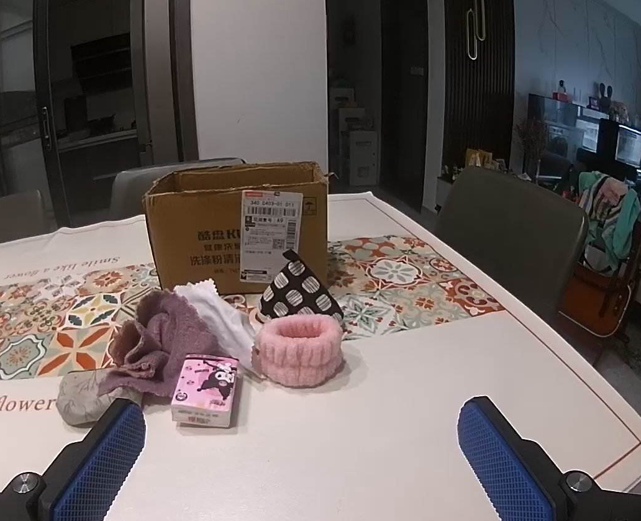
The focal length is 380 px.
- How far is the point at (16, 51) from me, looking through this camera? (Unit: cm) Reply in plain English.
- The estimated depth of the point at (16, 51) from the camera is 118.0 centimetres.
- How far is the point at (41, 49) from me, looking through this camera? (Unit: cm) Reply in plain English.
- The estimated depth of the point at (41, 49) from the camera is 121.0 centimetres.
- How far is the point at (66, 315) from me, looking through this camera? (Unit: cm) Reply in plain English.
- The estimated depth of the point at (66, 315) from the camera is 45.2 centimetres.
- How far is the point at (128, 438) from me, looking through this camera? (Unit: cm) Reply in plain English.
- The estimated depth of the point at (128, 438) from the camera is 8.9 centimetres.
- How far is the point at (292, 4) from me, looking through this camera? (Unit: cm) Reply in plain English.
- The estimated depth of the point at (292, 4) from the camera is 138.0 centimetres.
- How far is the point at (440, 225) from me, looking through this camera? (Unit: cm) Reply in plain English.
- The estimated depth of the point at (440, 225) from the camera is 77.8 centimetres.
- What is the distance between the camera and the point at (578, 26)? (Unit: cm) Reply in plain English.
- The distance between the lens and the point at (578, 26) is 239.9 centimetres.
